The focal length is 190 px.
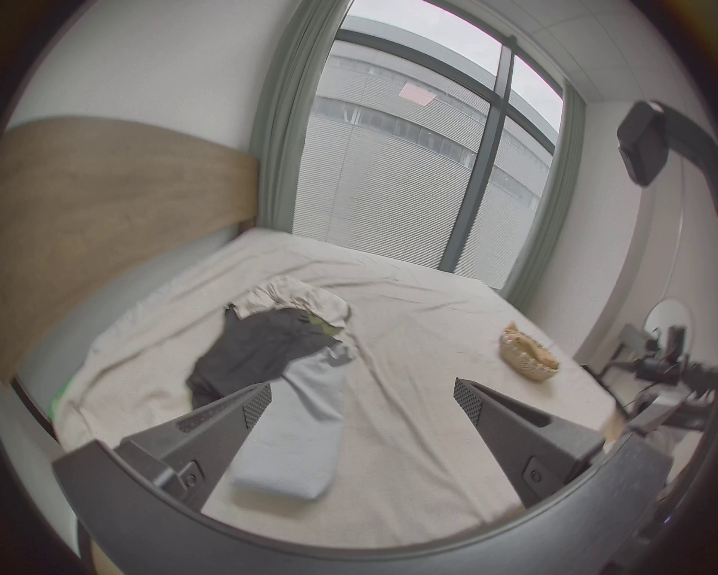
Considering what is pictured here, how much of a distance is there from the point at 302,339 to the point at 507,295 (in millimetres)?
2013

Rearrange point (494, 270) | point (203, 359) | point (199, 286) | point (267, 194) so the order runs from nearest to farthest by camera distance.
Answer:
point (203, 359) < point (199, 286) < point (267, 194) < point (494, 270)

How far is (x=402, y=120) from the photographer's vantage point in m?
1.14

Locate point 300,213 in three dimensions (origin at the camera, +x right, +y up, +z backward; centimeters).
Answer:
(-42.4, 55.8, -136.0)

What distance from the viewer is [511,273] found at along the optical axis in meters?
1.59

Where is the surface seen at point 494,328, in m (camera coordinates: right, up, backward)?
(0.657, -0.196, -0.807)

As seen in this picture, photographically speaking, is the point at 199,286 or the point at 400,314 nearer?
the point at 199,286

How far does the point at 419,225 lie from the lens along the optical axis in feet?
4.95

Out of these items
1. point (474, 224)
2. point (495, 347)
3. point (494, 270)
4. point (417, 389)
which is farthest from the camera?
point (494, 270)

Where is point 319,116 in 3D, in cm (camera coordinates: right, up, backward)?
(-26.9, 122.0, -108.3)

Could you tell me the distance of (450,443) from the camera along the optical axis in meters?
0.31

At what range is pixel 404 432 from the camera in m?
0.32

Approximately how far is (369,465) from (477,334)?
0.69m

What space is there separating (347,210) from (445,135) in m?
1.00

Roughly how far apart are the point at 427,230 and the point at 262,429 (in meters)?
1.64

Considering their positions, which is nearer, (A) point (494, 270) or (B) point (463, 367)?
(B) point (463, 367)

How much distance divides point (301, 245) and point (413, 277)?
713 mm

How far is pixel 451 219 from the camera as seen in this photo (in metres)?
1.52

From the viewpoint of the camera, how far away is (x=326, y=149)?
119.4 cm

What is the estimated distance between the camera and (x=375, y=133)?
1.17 m

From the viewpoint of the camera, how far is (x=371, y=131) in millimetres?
1162

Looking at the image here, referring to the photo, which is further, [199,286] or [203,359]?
[199,286]

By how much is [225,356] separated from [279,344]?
11.4cm
